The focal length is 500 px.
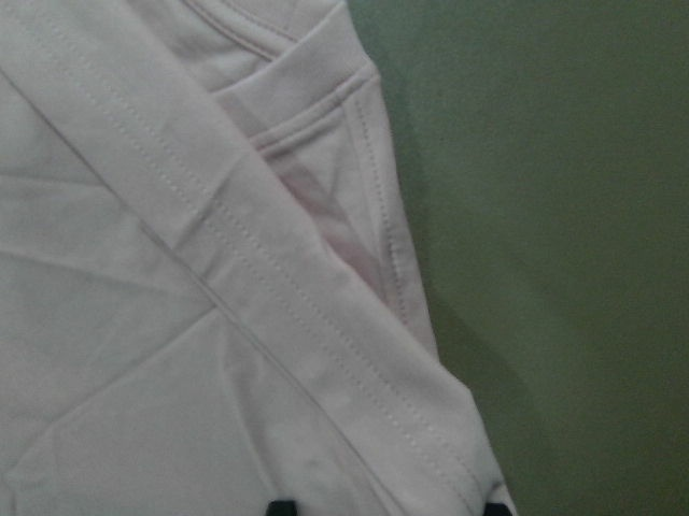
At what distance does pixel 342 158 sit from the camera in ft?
0.476

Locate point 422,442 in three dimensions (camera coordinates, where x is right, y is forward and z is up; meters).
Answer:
(0.021, 0.137, -0.051)

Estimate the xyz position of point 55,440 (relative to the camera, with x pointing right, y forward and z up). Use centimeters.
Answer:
(-8.3, 14.2, -5.3)

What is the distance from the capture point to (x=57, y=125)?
14.1cm

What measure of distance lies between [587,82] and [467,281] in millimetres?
69

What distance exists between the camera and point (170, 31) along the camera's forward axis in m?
0.144

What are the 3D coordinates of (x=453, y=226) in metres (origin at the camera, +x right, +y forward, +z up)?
(0.032, 0.147, 0.009)

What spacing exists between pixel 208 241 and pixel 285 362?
42 millimetres

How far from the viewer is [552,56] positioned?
0.148 meters

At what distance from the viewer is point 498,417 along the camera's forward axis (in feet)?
0.481

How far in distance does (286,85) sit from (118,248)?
0.067m

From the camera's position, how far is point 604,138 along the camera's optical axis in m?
0.148

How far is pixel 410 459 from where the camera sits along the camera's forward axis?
0.138 m

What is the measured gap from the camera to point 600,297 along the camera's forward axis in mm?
148

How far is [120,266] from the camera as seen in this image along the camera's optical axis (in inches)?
5.62

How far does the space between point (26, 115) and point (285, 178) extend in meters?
0.076

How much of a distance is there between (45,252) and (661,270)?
0.180 metres

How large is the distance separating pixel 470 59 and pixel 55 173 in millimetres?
125
